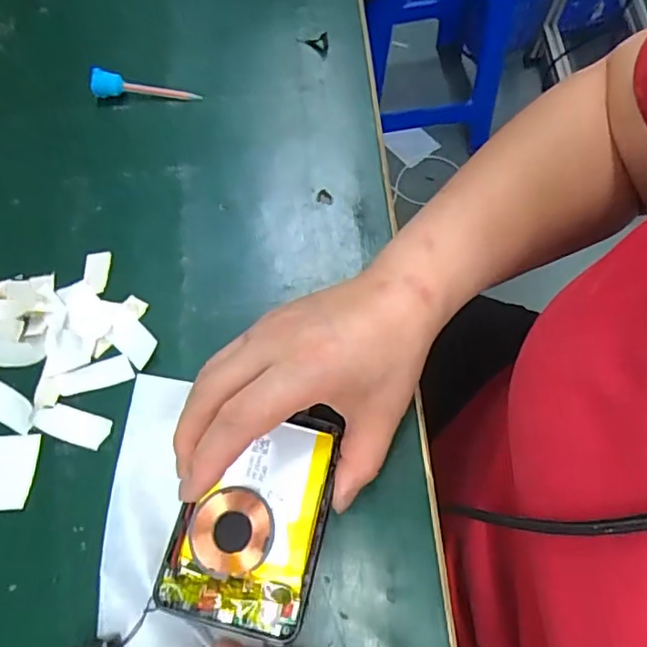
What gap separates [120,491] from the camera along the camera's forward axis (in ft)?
0.95

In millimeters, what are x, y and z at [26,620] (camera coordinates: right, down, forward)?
(-151, 151, 278)

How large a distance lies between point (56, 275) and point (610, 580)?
0.33m

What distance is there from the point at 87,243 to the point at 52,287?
37mm

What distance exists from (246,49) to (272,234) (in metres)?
0.17

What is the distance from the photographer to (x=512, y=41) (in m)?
1.32

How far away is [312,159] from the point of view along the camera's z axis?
1.232 ft

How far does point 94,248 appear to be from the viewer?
1.163 ft

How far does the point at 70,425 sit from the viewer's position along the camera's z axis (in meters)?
0.31

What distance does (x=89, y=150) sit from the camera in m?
0.39

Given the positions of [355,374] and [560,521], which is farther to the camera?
[355,374]

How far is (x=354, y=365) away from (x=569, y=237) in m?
0.18

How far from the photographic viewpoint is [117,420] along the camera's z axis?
311 millimetres

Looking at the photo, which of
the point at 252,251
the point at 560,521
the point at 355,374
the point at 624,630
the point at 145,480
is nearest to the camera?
the point at 624,630

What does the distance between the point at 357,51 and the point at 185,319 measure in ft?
0.80

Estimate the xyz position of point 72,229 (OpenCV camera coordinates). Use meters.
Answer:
(-0.166, -0.062, 0.362)

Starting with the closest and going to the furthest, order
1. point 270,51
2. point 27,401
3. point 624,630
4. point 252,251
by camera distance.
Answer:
point 624,630, point 27,401, point 252,251, point 270,51

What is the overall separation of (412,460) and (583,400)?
0.11 m

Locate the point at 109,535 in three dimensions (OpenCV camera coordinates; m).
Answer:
(-0.110, 0.109, 0.282)

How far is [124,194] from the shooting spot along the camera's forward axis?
0.37 metres

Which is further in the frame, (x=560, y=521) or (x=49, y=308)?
(x=49, y=308)

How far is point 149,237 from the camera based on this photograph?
0.36 metres

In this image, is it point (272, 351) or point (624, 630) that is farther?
point (272, 351)
